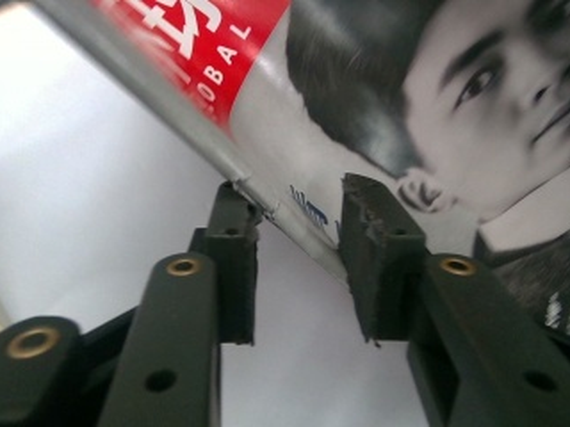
Where along the depth axis is the surface at (223, 43), counting from the camera? Use cm. Digits only. Answer: 11.9
What margin of depth does the surface at (275, 321) have over the surface at (374, 88)? Use cm. Digits only. Answer: 6.5
Give me the depth of the surface at (376, 379). Use cm. Digits only. Answer: 18.8
At what distance from the camera does the surface at (70, 120) appear? Use cm. Digits only. Answer: 25.7
How far is the surface at (43, 31) from me, looking through this camera? Use cm. Digits only. Answer: 30.1
